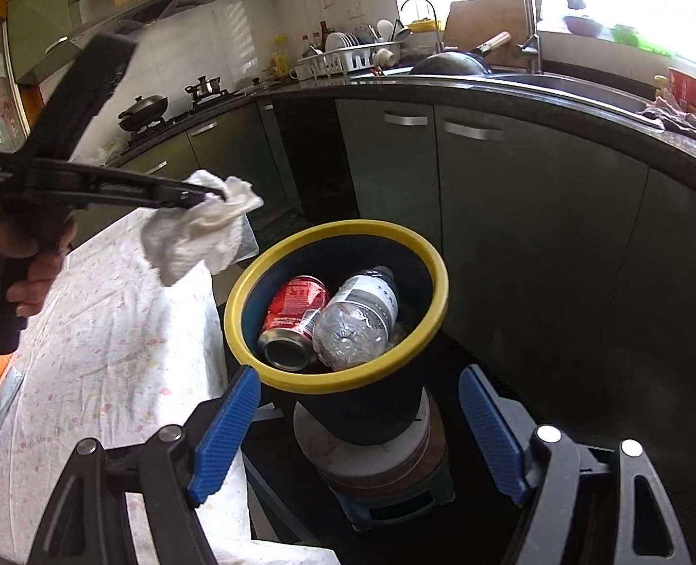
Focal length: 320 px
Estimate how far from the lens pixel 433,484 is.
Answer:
18.8 inches
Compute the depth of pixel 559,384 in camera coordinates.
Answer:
21.7 inches
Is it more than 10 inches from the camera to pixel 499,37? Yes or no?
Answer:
yes
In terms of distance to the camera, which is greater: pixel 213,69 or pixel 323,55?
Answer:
pixel 213,69
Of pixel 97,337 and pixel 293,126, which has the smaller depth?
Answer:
pixel 97,337
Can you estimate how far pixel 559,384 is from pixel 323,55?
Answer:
57.0 inches
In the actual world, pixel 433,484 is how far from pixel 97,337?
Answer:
22.6 inches
